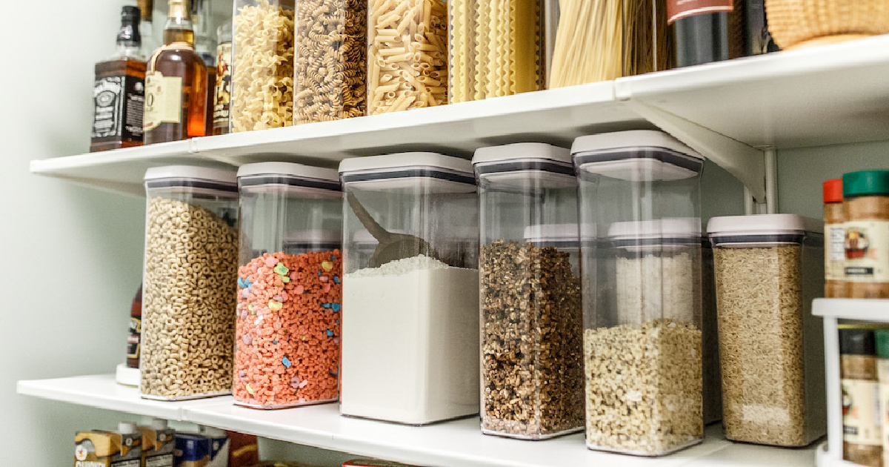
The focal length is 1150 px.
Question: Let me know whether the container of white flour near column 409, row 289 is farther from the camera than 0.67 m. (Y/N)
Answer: Y.

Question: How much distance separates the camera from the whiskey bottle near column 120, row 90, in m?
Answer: 1.251

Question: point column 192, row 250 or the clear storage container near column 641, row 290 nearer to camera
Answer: clear storage container near column 641, row 290

